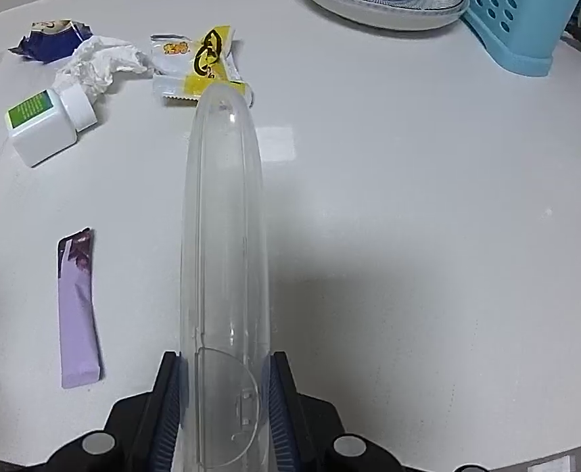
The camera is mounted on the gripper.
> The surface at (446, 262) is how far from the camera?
25.2 centimeters
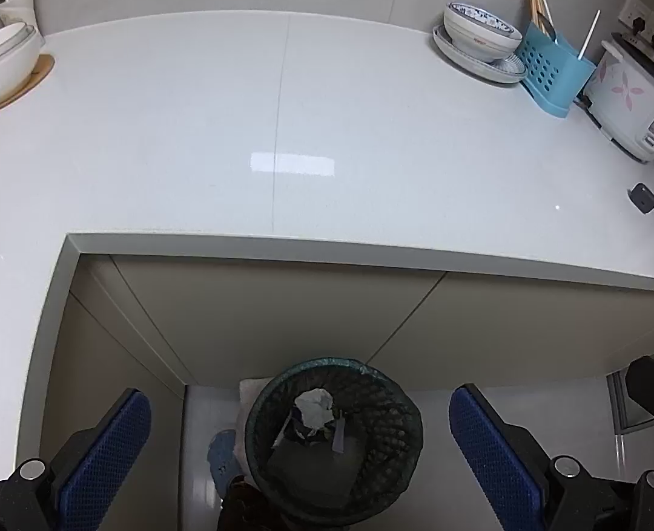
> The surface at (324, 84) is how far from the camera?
46.6 centimeters
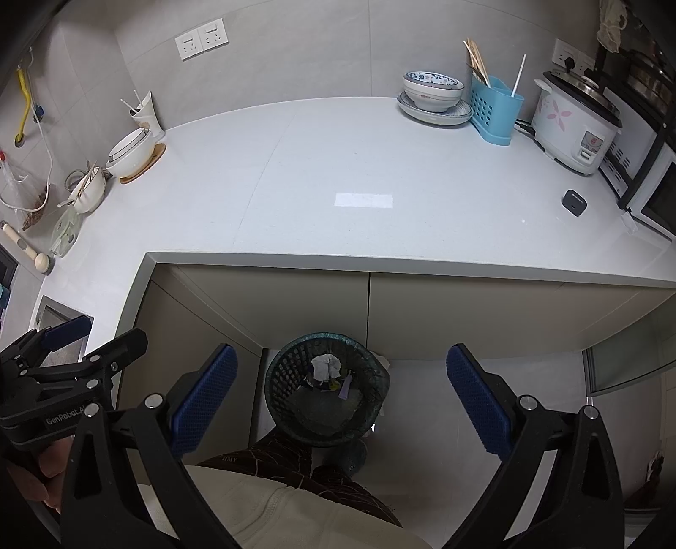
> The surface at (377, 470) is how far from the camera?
83.1 centimeters
